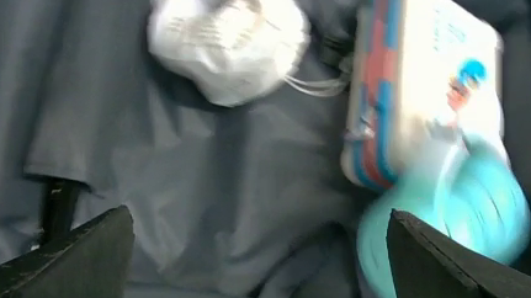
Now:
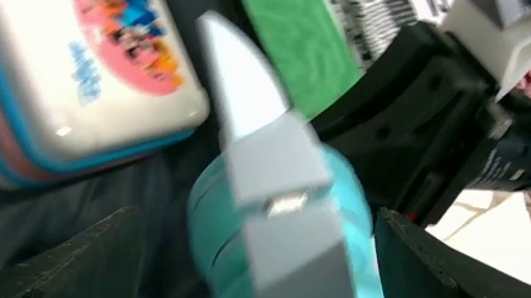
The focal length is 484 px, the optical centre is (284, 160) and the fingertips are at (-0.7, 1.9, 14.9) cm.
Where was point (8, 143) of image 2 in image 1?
[371, 152]
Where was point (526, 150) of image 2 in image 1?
out of view
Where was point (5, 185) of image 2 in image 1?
[352, 178]
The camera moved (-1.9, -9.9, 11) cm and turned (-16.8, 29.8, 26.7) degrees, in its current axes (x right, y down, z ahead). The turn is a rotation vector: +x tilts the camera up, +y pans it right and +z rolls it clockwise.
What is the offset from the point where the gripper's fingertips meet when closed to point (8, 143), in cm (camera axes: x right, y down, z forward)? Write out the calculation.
Same point in image 1: (371, 152)
Lens distortion: small
With the camera's turn undone = (371, 152) rotated by (16.8, -29.8, -26.7) degrees = (66, 23)
Shift in y = 23 − 143 = -120 px
Pixels from centre = 23 − 160 = -137 px
Depth = (focal length × move down − pixels from centre × move ahead) ÷ shift = (484 × (-9.9) − (-137) × 11) ÷ (-120) = (-4791.6 − (-1507)) ÷ (-120) = -3284.6 ÷ (-120) = 27.4 cm
Right of the camera = (x − centre x) × depth ÷ focal length = (8 − 284) × 27.4 ÷ 484 = -15.6 cm
Down from the camera = (y − centre y) × depth ÷ focal length = (143 − 160) × 27.4 ÷ 484 = -1.0 cm
From the fingertips = (right, down, depth) − fingertips = (-15.6, -1.0, 27.4) − (-0.7, 1.9, 14.9) = (-14.9, -2.9, 12.5) cm
Is that point where the fingertips would close? no
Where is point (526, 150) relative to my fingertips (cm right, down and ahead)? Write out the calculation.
Same point in image 1: out of view, so can't triangulate
Depth ≈ 24.2 cm
Right of the camera = (x − centre x) × depth ÷ focal length = (526 − 284) × 24.2 ÷ 484 = 12.1 cm
Down from the camera = (y − centre y) × depth ÷ focal length = (150 − 160) × 24.2 ÷ 484 = -0.5 cm
From the fingertips = (right, down, depth) − fingertips = (12.1, -0.5, 24.2) − (-0.7, 1.9, 14.9) = (12.8, -2.4, 9.3) cm
Is that point where the fingertips would close? no
